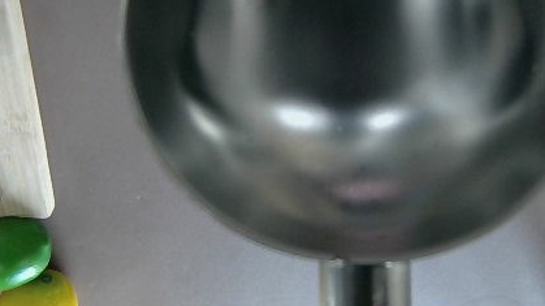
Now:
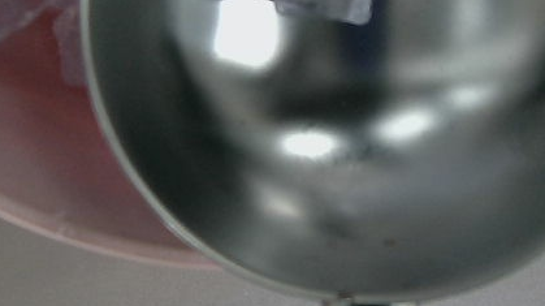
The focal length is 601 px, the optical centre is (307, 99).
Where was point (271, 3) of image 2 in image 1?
out of view
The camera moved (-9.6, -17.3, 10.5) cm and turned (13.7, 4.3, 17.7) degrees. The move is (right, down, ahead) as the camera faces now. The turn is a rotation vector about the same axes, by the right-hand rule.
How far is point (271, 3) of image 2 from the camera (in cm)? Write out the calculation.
Same point in image 1: out of view, so can't triangulate
Estimated depth: about 12.7 cm
